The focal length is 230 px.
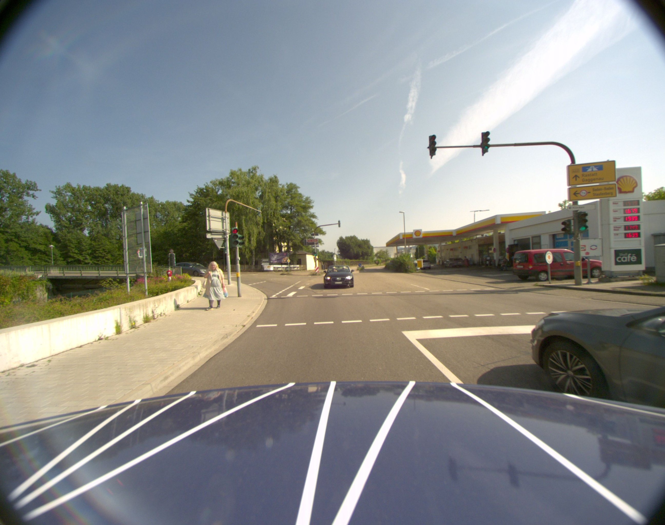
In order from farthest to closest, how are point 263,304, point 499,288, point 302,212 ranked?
point 302,212 → point 499,288 → point 263,304

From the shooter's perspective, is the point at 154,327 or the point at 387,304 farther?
the point at 387,304

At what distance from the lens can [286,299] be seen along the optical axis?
11.0 m

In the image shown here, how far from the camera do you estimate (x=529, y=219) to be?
764 inches

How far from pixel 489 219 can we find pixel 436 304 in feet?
67.6

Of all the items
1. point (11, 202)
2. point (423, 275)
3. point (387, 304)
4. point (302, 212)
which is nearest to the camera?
point (387, 304)

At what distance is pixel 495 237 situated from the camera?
2702 cm

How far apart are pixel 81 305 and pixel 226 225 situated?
10.8 metres

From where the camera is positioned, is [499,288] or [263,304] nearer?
[263,304]

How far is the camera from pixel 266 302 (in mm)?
10376

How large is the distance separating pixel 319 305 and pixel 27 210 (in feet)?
353

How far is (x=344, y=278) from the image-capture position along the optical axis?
14.4 m

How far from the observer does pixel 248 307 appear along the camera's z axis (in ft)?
29.1

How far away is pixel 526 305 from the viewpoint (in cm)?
761

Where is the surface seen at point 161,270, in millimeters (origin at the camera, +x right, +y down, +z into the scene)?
(-13859, 440, 18774)

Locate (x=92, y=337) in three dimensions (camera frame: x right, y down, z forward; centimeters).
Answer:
(-475, 143, 460)

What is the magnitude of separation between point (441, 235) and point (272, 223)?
93.4 feet

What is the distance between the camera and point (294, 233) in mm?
36270

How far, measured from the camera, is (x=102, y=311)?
611 centimetres

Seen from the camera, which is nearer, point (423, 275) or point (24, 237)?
point (423, 275)

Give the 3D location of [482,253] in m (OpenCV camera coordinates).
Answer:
(21.19, -1.65, 33.21)

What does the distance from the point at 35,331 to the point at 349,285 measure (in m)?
12.6

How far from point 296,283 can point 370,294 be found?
9568mm
